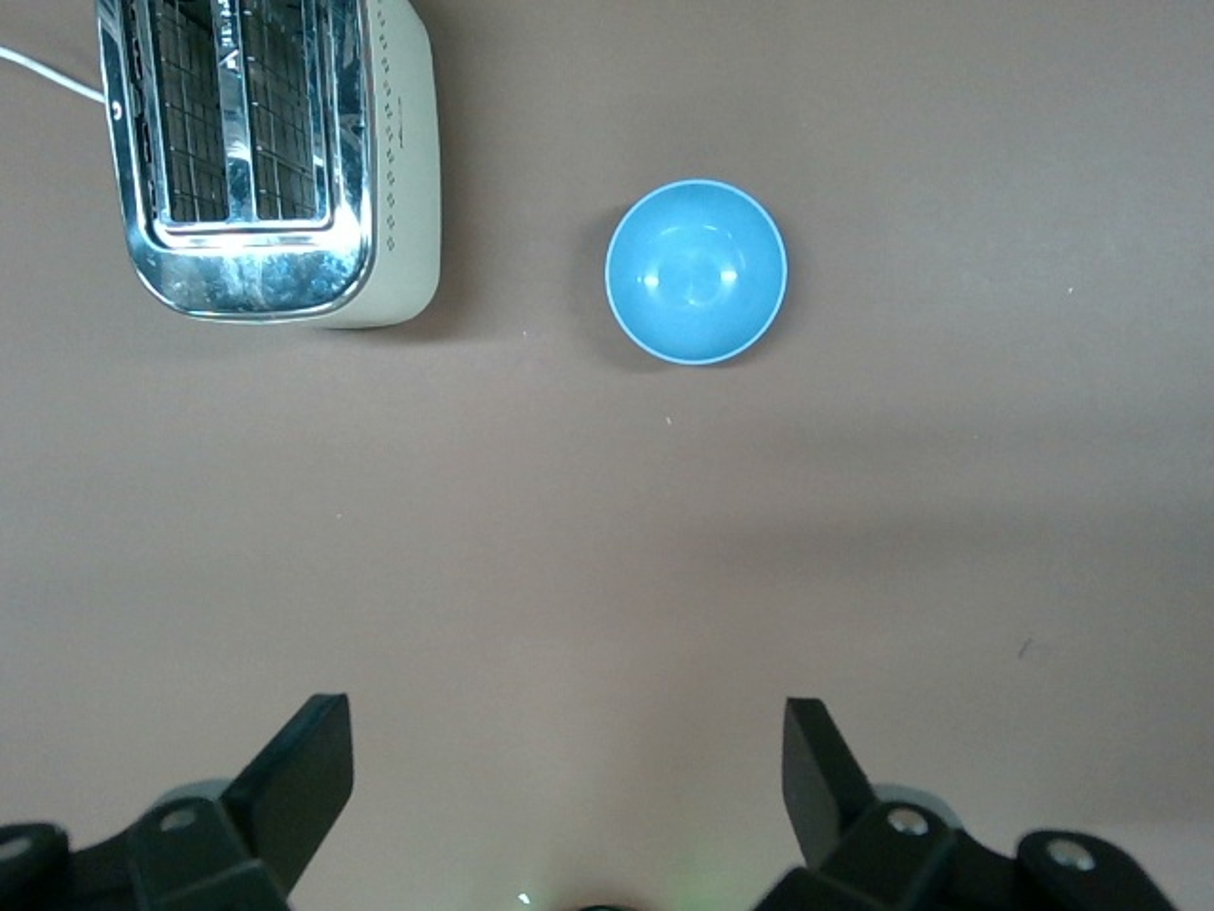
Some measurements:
Were the photo reflected across its horizontal midline, where would the toaster end up, right or left?

Left.

For the toaster to be kept by the crop, which half of the frame should be trimmed off, right or left?

Right.

